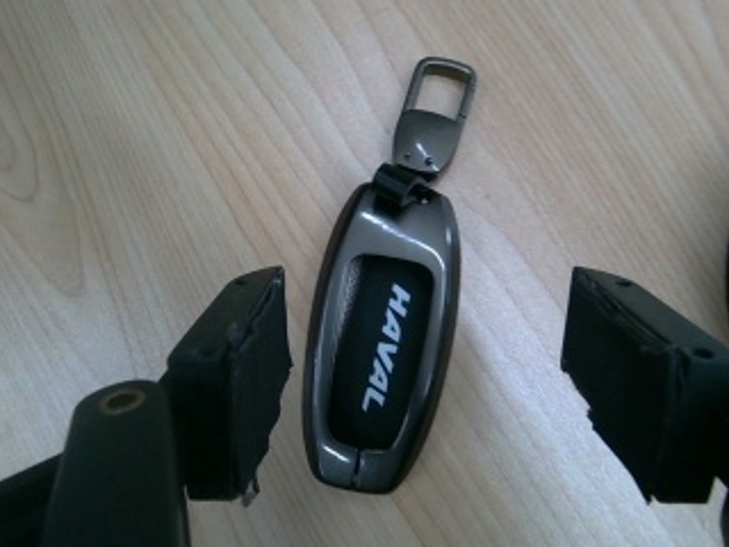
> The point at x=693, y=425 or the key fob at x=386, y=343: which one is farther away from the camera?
the key fob at x=386, y=343
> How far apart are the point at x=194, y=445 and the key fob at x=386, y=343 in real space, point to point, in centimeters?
7.5 centimeters
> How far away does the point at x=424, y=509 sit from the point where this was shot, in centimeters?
14.7 centimeters
